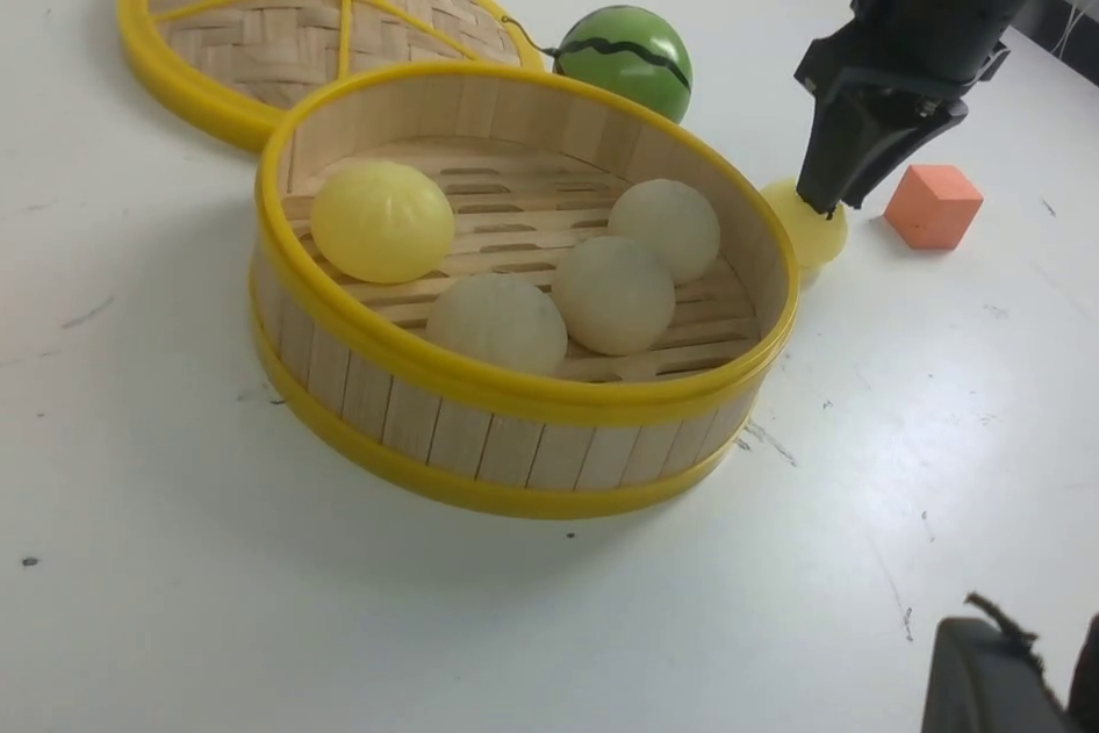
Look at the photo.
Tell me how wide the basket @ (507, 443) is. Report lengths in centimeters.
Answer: 19.7cm
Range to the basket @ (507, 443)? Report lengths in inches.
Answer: 14.5in
